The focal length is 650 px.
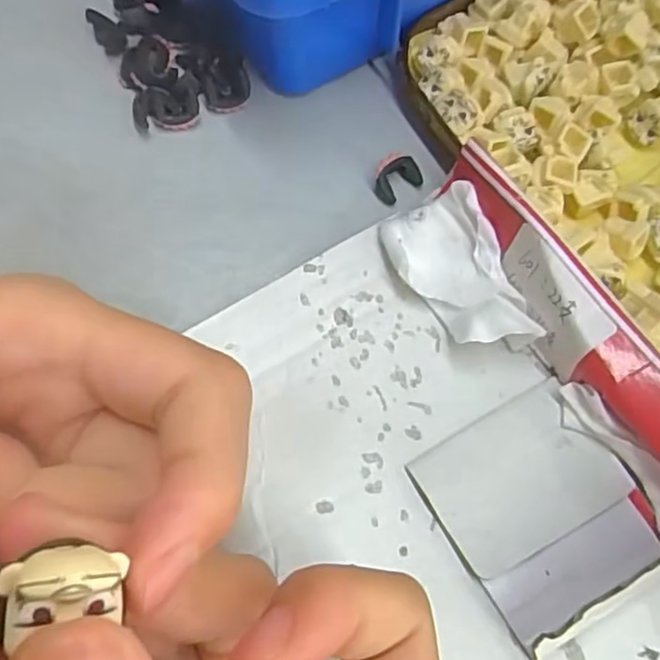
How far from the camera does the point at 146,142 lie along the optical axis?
22.7 centimetres

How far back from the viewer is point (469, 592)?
0.17 m

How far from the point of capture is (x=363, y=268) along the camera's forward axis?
0.21 m

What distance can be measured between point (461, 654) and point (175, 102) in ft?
0.63

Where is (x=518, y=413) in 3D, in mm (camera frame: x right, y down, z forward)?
(54, 24, 189)

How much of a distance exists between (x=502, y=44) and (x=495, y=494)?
0.496 feet

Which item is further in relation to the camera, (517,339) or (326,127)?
(326,127)

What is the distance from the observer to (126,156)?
0.23 meters

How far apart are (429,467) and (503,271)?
0.209ft

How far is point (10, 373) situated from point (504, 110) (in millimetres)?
172

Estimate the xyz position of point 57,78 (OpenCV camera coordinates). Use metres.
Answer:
(-0.099, -0.092, 0.239)

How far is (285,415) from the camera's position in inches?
7.54

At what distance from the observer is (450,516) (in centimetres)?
17.8

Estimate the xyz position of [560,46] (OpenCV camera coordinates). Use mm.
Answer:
(80, -99, 228)

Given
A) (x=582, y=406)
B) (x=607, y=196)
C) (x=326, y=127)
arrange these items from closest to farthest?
(x=582, y=406) < (x=607, y=196) < (x=326, y=127)

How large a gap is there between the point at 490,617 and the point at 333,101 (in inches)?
6.83

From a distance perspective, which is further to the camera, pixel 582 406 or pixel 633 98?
pixel 633 98

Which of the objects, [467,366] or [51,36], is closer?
[467,366]

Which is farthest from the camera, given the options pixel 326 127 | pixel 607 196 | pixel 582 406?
pixel 326 127

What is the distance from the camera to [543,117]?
0.716 ft

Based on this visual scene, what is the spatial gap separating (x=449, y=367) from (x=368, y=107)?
99 millimetres

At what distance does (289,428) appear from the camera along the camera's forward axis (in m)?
0.19

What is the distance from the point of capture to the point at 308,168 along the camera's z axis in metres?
0.22
